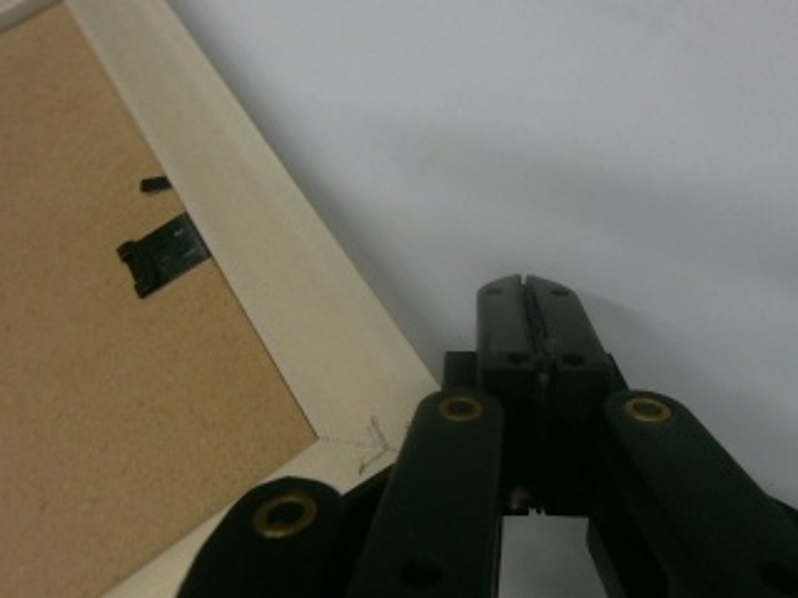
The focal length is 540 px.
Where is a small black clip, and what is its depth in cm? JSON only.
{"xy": [163, 252], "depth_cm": 13.9}
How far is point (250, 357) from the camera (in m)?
0.121
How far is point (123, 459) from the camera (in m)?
0.114
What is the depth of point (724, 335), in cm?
11.6
